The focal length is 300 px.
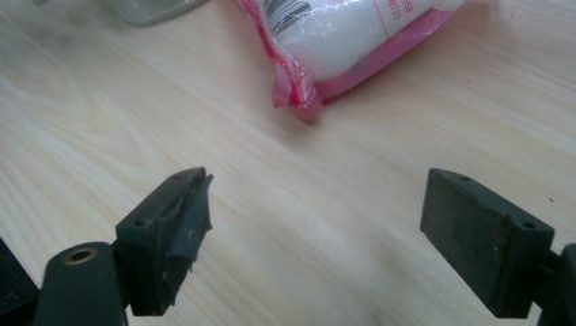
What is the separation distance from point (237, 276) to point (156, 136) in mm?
87

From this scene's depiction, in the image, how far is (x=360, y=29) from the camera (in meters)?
0.13

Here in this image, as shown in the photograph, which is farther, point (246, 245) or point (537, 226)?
point (246, 245)

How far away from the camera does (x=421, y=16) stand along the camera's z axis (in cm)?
13.1

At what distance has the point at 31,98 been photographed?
0.18 meters

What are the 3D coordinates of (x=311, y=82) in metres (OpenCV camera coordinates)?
(0.011, -0.038, 0.140)

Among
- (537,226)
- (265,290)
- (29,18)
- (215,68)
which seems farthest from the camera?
(29,18)

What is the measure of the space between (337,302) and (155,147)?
0.12 m

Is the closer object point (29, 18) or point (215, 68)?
point (215, 68)

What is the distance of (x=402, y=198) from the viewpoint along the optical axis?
0.13m

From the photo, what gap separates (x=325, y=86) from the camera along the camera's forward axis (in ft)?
0.48

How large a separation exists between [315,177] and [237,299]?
0.06m

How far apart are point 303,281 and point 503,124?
0.13 meters

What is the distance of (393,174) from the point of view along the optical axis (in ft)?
0.46

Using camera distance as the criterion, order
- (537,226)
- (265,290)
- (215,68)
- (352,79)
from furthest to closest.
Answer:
(215,68) > (352,79) > (265,290) > (537,226)

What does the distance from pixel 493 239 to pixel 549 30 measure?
0.628ft

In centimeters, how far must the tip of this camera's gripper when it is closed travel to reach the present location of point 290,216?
2.8

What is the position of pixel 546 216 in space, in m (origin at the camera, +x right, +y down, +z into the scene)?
(0.111, 0.023, 0.126)

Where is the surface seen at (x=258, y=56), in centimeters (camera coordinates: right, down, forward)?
(-1.8, -6.7, 18.5)

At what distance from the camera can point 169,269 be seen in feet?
0.20

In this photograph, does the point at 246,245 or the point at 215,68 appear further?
the point at 215,68

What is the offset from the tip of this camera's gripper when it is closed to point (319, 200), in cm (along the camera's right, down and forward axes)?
(0.6, 1.1, 2.3)

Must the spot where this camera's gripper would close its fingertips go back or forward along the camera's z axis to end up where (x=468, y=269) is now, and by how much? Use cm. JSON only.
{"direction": "back", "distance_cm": 3.6}

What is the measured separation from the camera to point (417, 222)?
0.13 meters

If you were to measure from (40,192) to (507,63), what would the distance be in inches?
10.38

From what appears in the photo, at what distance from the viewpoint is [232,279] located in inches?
4.75

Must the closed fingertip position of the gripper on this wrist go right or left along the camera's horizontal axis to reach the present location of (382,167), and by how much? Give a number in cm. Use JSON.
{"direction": "right", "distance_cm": 3.7}
